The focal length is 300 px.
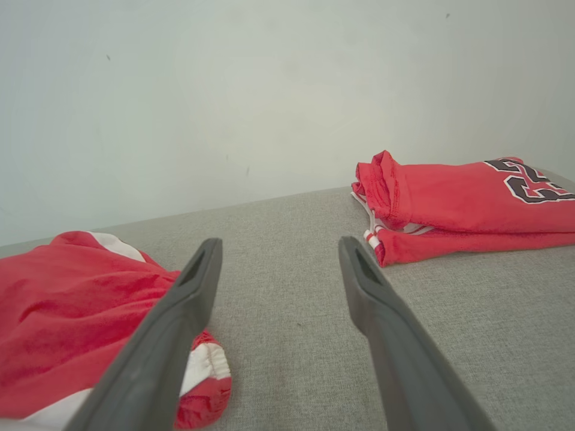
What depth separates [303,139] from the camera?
0.541 meters

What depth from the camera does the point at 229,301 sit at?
9.70 inches

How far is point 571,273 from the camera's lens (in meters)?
0.212

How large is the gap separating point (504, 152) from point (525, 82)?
122 mm

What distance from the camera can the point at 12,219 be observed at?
63.4cm

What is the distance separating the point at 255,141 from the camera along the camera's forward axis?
0.545 m

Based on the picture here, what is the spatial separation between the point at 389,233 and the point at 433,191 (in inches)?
2.97

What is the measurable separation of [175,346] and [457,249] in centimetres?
24.1

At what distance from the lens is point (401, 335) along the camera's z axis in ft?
0.224

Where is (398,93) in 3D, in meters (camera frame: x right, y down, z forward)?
(0.188, -0.209, 0.497)

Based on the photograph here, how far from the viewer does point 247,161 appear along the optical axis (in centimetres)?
56.5

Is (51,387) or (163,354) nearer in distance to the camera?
(163,354)

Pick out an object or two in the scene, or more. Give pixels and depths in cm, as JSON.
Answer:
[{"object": "jersey", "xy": [476, 203], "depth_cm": 26.0}, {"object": "garment", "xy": [39, 316], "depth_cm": 14.9}]

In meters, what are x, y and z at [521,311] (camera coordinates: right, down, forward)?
(0.158, 0.065, 0.193)

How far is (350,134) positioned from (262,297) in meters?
0.384

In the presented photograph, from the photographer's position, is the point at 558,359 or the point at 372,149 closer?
the point at 558,359

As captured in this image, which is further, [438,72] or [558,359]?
[438,72]

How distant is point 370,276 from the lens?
0.089 m
